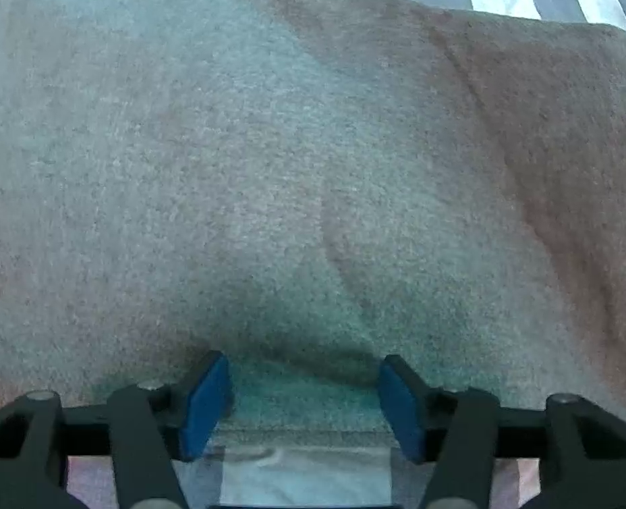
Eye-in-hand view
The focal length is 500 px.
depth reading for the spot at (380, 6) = 230 millimetres
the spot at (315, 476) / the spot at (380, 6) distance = 213 millimetres
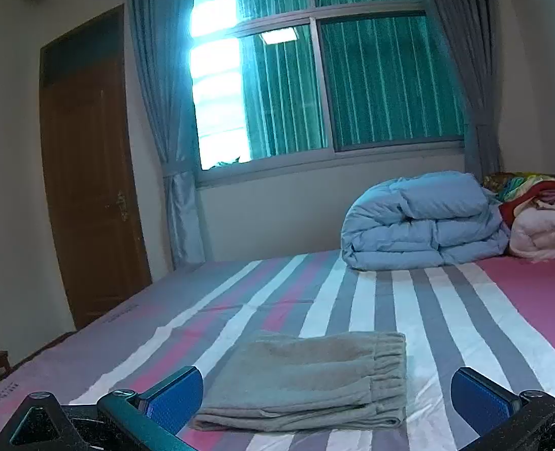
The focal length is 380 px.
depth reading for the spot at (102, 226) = 2224 millimetres
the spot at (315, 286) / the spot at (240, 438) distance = 693 millimetres
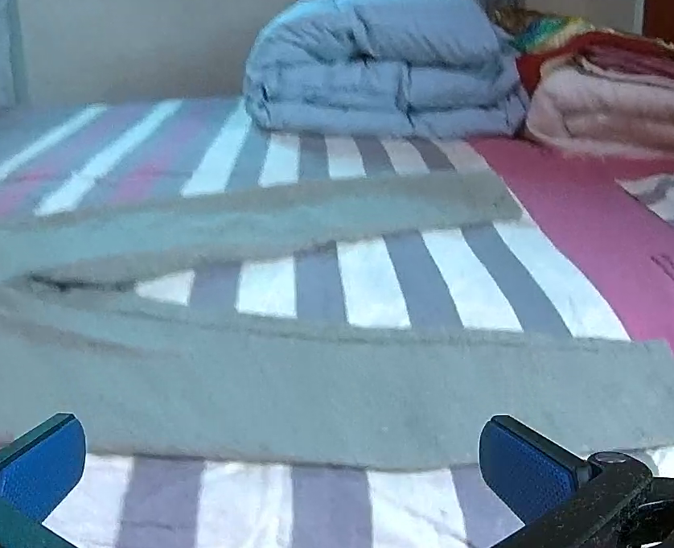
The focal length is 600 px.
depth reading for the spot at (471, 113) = 1155 millimetres
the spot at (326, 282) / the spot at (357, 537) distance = 315 millimetres
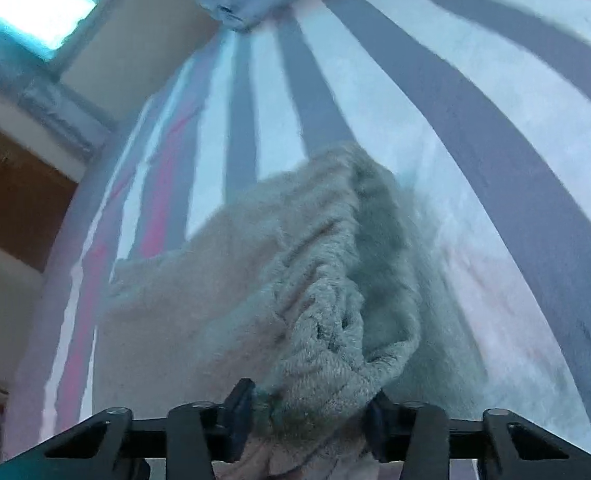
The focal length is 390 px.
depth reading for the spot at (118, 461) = 65 millimetres
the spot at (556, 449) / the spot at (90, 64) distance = 1903 millimetres
